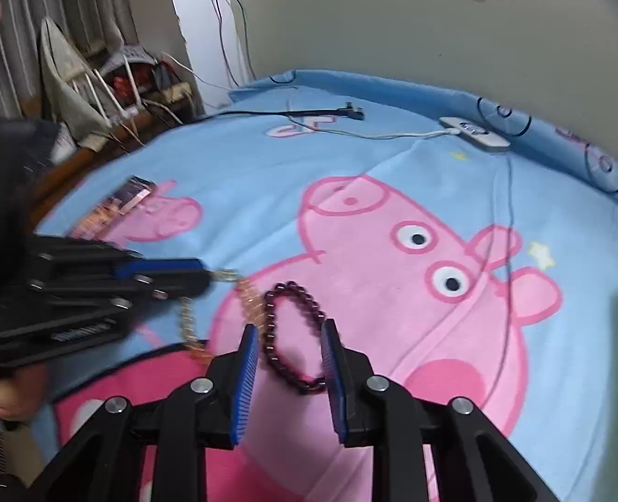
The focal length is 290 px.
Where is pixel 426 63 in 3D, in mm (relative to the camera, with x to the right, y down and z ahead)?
(180, -277, 329)

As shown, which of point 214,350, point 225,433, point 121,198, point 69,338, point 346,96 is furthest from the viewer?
point 346,96

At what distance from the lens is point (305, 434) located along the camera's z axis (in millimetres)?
110

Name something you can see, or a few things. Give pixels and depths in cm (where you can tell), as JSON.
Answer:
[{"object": "purple bracelet", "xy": [291, 339]}, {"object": "amber bracelet", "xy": [249, 300]}, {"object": "drying rack", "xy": [101, 80], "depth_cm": 44.4}]

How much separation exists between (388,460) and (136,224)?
28.4 cm

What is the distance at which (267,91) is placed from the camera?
52.5 cm

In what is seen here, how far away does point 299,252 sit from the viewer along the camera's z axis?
0.193 metres

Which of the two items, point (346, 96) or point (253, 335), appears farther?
point (346, 96)

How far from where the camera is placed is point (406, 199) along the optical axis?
0.728ft

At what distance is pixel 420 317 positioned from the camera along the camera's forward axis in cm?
14.6

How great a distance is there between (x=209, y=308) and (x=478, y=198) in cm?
23.2

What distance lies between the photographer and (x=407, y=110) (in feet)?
1.225

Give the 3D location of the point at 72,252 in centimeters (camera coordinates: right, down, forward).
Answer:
(-14.3, 0.0, 12.9)

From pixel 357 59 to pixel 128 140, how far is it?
52.7 cm

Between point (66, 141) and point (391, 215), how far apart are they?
71.4 cm

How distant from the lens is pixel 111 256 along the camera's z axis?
14.6 cm

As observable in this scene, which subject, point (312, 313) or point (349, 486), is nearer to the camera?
point (349, 486)

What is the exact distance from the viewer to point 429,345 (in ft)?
0.439
